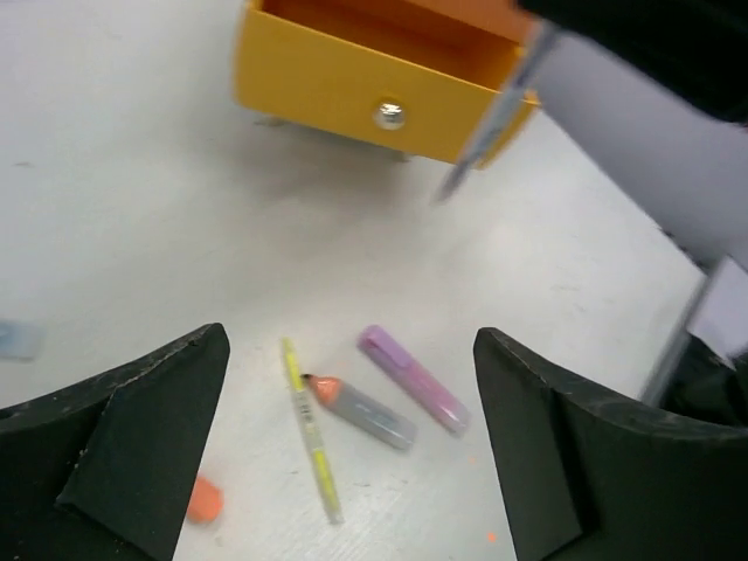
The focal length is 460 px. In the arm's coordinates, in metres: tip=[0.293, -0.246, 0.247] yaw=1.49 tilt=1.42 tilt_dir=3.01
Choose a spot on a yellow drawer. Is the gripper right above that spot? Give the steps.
Yellow drawer: at (310, 76)
Where the gripper would land: (250, 454)
Offset right in the picture ~ -0.010 m, ignoring height (the point only appears right of the landing spot because of the viewpoint)
Offset up in the picture ~ 0.226 m
Picture right, in the arm's axes = (cos(yaw), sin(yaw)) = (cos(1.49), sin(1.49)) = (0.081, 0.997)
Picture up, in the arm's axes = (-sin(yaw), cos(yaw)) = (-0.997, 0.081)
Move = offset right * picture right + offset up * picture up = -0.010 * (0.081, 0.997) + 0.226 * (-0.997, 0.081) = (-0.226, 0.008) m
Target = tip + move = (0.293, -0.246) + (-0.226, 0.008) = (0.067, -0.238) m
Length of the move = sqrt((-0.226)**2 + 0.008**2) = 0.226 m
Lined up (within 0.02 m)? 0.226 >= 0.02, so no
